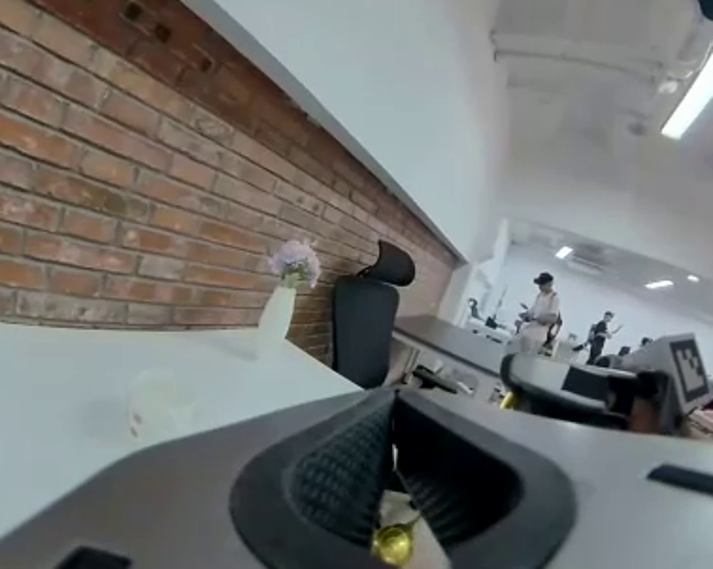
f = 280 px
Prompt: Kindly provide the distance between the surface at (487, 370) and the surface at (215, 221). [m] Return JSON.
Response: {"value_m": 1.548}

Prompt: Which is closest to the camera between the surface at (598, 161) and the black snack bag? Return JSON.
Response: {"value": null}

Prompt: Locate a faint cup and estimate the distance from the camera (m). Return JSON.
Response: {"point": [159, 404], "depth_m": 0.458}

